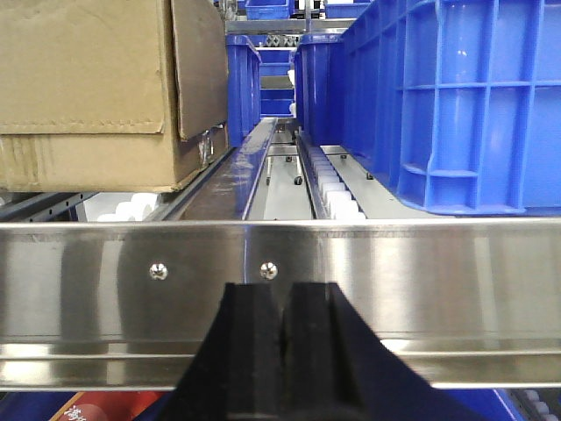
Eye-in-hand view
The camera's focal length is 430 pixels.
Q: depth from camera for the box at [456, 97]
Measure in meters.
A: Approximately 0.273 m.
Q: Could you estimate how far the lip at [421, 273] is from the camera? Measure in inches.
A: Approximately 8.9 in.
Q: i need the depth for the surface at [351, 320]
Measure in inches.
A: Approximately 3.6 in.
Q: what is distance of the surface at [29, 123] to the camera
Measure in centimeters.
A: Approximately 37.1 cm.
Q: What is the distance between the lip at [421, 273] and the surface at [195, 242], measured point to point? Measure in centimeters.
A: Approximately 11.9 cm.
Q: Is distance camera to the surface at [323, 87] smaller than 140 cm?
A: Yep.
